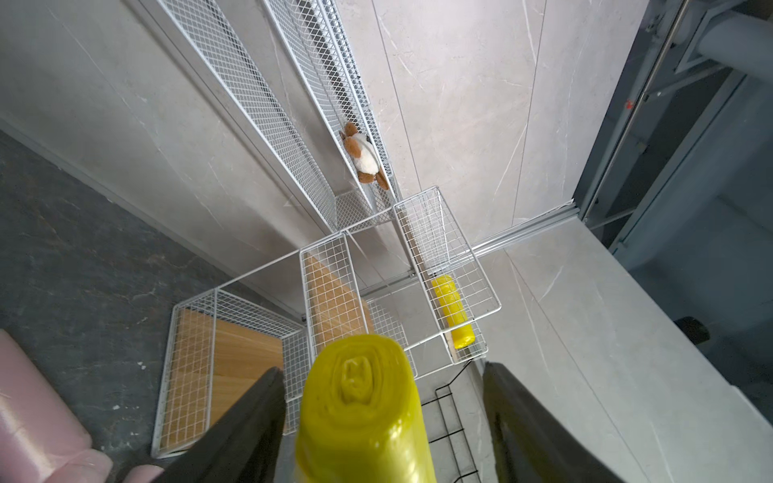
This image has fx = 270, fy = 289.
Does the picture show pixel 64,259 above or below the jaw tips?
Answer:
Above.
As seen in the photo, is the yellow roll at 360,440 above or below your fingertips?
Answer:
Below.
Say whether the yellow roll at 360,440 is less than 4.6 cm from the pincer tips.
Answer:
Yep.
